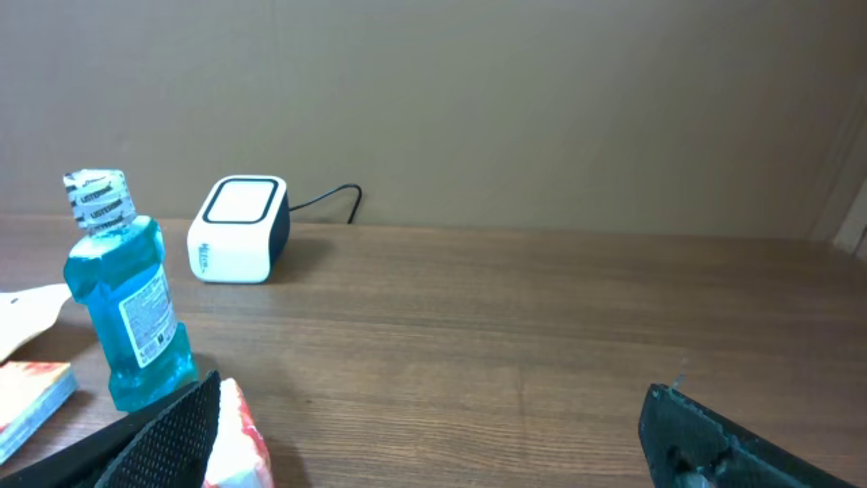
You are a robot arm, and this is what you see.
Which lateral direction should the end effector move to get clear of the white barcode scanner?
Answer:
right
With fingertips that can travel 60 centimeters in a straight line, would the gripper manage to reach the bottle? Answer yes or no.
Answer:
yes
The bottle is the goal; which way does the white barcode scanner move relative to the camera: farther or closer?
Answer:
closer
